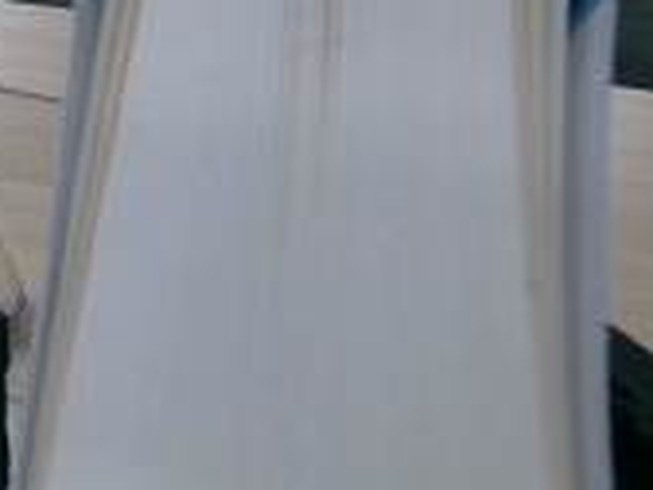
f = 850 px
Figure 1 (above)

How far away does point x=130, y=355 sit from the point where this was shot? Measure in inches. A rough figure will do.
That's 3 in.
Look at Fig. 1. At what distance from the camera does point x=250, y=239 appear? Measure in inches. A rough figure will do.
I'd estimate 3 in.
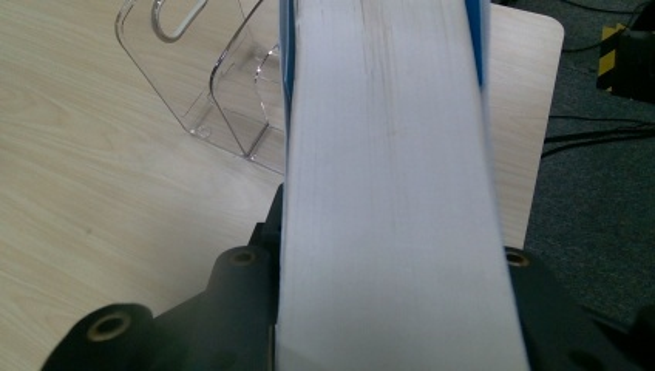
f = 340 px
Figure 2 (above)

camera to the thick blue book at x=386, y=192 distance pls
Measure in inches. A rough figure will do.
3 in, roughly.
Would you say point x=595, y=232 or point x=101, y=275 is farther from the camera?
Point x=595, y=232, by depth.
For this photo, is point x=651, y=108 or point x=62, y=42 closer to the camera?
Point x=62, y=42 is the nearer one.
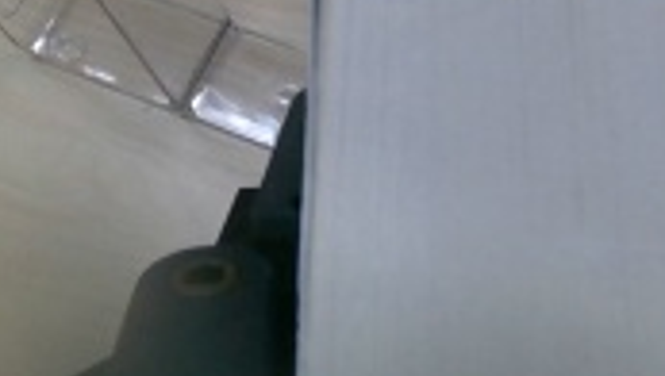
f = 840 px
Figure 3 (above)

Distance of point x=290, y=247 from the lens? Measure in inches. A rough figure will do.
I'd estimate 4 in.
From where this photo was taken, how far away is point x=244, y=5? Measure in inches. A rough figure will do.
15 in.
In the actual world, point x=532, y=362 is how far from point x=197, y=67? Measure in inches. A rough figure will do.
My estimate is 12 in.
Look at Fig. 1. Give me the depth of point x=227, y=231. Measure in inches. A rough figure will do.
The depth is 3 in.
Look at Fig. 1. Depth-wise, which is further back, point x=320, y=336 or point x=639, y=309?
Point x=639, y=309 is the farther one.
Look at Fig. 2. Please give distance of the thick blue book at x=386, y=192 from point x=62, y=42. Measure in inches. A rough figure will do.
About 22 in apart.
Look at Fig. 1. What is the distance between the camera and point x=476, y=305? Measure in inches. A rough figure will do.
Close to 3 in.
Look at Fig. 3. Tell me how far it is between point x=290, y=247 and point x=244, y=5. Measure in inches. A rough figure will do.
Approximately 12 in.
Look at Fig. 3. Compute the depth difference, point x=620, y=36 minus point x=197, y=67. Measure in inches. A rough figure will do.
Roughly -11 in.
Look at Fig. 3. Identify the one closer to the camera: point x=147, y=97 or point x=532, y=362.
point x=532, y=362
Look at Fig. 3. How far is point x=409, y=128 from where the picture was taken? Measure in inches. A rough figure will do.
Close to 3 in.
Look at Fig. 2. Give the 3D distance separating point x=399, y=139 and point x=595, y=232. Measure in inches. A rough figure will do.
Roughly 49 in.
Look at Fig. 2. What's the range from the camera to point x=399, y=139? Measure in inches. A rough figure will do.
3 in, roughly.
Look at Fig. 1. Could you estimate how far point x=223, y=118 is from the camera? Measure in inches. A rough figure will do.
The camera is 3 in from point x=223, y=118.
